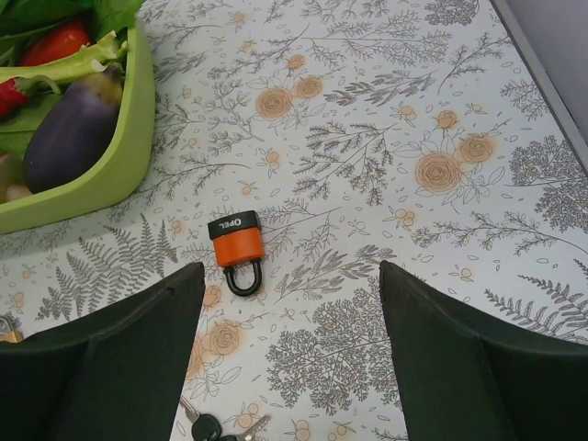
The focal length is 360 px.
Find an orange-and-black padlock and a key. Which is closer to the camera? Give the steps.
Orange-and-black padlock: at (235, 233), depth ≈ 31.8 cm
Key: at (203, 427), depth ≈ 28.8 cm
Depths: 28.8 < 31.8
Closer to the camera: key
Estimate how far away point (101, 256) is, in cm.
36.3
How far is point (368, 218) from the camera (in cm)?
32.2
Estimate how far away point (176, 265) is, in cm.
34.3
